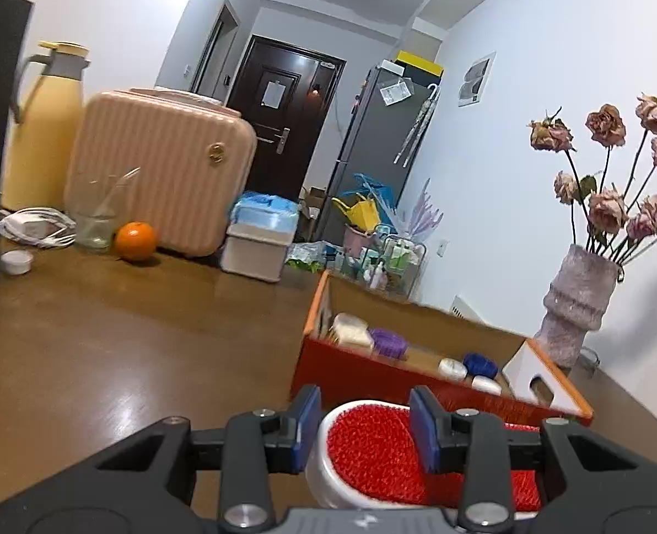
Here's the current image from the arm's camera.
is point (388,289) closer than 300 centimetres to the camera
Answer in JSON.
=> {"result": true}
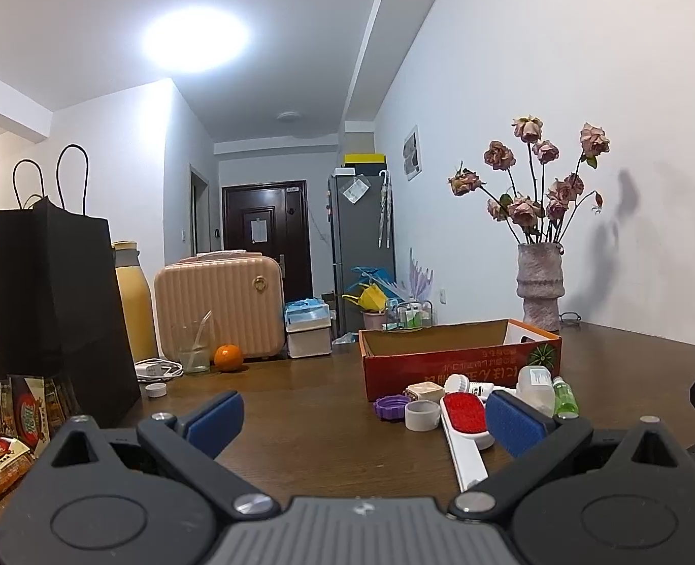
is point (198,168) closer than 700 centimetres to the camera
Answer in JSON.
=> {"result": true}
